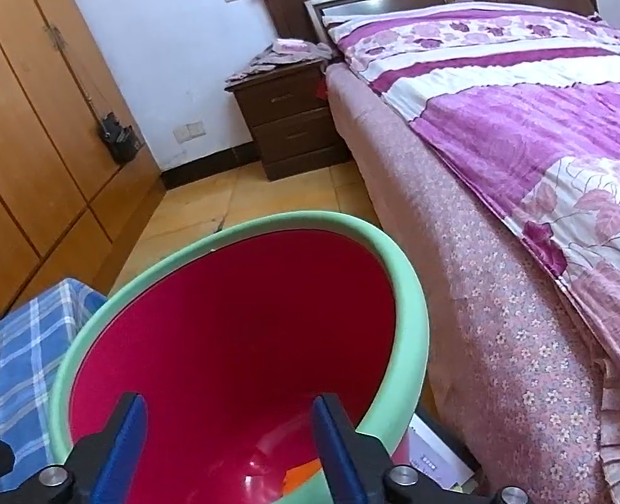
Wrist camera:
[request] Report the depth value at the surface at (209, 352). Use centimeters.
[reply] About 34.2 cm from the camera.
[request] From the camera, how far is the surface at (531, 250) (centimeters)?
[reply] The depth is 34.9 cm.
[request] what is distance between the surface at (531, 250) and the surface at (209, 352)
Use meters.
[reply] It comes to 0.336 m.
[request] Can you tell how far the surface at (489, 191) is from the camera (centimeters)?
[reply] 45.7 cm or so.
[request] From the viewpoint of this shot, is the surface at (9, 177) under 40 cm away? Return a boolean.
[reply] False
